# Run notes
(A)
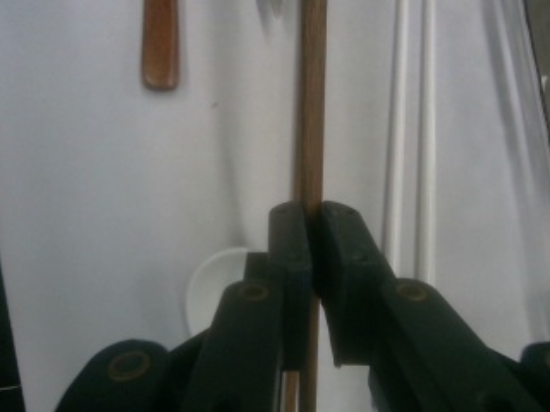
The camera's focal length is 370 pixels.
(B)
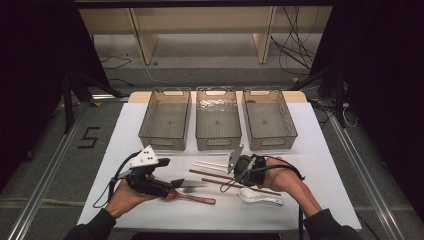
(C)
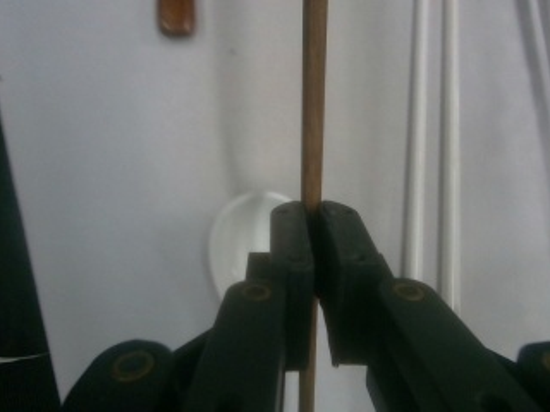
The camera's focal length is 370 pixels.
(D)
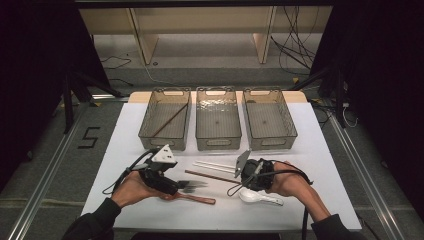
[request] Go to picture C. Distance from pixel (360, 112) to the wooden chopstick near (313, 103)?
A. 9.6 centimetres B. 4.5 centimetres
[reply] A
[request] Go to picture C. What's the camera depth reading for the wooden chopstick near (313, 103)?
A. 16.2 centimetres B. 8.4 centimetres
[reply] B
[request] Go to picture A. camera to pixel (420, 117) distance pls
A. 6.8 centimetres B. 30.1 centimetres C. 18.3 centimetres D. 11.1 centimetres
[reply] C
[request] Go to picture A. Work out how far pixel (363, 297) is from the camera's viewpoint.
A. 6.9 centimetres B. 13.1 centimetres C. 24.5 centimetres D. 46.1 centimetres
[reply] A
